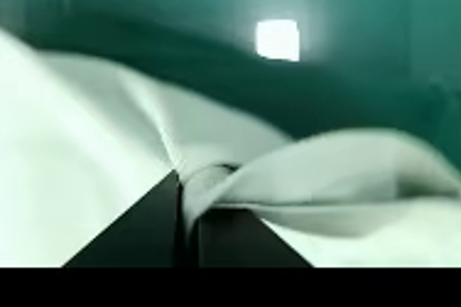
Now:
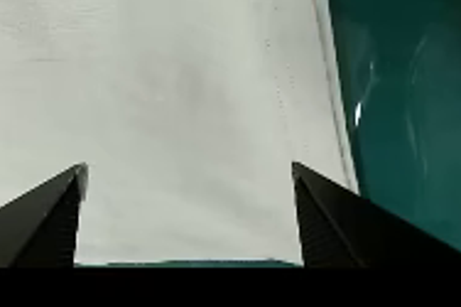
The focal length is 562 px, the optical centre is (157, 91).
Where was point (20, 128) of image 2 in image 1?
out of view
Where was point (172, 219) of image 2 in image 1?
out of view
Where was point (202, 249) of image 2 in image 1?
out of view
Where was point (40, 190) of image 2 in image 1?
on the gripper
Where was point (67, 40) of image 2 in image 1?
out of view
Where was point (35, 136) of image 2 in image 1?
out of view
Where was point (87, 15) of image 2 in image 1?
out of view
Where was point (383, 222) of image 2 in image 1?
on the gripper
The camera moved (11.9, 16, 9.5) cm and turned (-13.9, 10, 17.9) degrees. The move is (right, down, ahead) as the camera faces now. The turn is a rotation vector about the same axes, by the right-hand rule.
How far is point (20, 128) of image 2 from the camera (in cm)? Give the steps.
Match in image 1: out of view, so can't triangulate
Depth ≈ 27.4 cm
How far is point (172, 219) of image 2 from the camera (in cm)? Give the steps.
Match in image 1: out of view, so can't triangulate
Depth ≈ 27.4 cm
